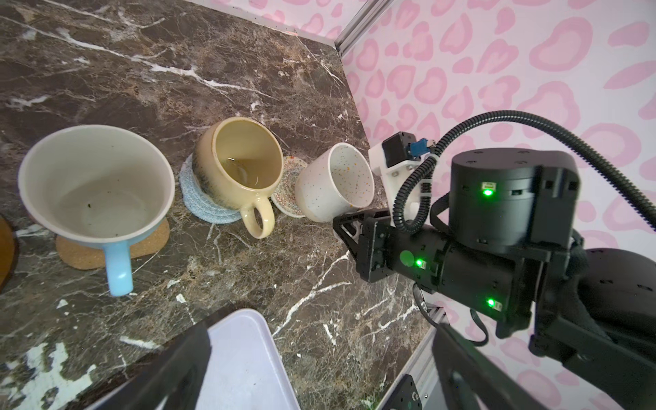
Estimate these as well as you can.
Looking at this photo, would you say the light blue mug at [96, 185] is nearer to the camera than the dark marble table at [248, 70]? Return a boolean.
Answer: true
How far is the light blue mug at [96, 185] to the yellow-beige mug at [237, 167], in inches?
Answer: 6.1 inches
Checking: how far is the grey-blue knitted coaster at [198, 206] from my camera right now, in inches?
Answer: 11.7 inches
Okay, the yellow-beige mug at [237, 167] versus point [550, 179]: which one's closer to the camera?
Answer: point [550, 179]
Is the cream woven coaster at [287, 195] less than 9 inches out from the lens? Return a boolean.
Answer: false
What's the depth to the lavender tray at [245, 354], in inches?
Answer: 11.5 inches
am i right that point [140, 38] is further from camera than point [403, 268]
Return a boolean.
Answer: true
